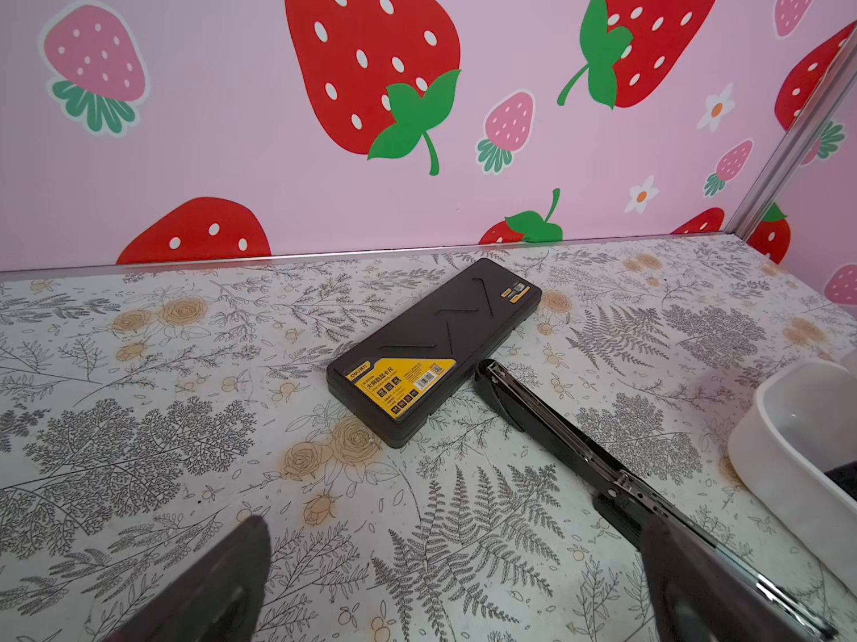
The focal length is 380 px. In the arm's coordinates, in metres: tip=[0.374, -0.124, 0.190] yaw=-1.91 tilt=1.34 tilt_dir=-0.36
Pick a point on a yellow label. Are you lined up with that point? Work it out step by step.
Yellow label: at (397, 380)
Where the gripper would land, going straight down: below the picture
Error right in the picture ≈ -0.032 m
Error up in the picture ≈ 0.178 m
Picture right, in the arm's axes = (cos(yaw), sin(yaw)) = (cos(-1.91), sin(-1.91)) = (-0.333, -0.943)
Picture up, in the arm's axes = (-sin(yaw), cos(yaw)) = (0.943, -0.333)
Move = error right × picture right + error up × picture up = -0.032 × (-0.333, -0.943) + 0.178 × (0.943, -0.333) = (0.179, -0.029) m
Goal = tip + move = (0.374, -0.124) + (0.179, -0.029) = (0.553, -0.153) m
Length of the move = √(0.179² + (-0.029)²) = 0.181 m
Lined up (within 0.02 m)? 0.181 ≥ 0.02, so no
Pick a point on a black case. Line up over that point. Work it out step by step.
Black case: at (469, 314)
Where the gripper would land, going straight down: below the picture
Error right in the picture ≈ 0.032 m
Error up in the picture ≈ 0.269 m
Picture right, in the arm's axes = (cos(yaw), sin(yaw)) = (cos(-1.91), sin(-1.91)) = (-0.333, -0.943)
Picture up, in the arm's axes = (-sin(yaw), cos(yaw)) = (0.943, -0.333)
Move = error right × picture right + error up × picture up = 0.032 × (-0.333, -0.943) + 0.269 × (0.943, -0.333) = (0.243, -0.120) m
Goal = tip + move = (0.374, -0.124) + (0.243, -0.120) = (0.617, -0.244) m
Length of the move = √(0.243² + (-0.120)²) = 0.271 m
Lined up before the move (within 0.02 m)? 0.271 ≥ 0.02, so no
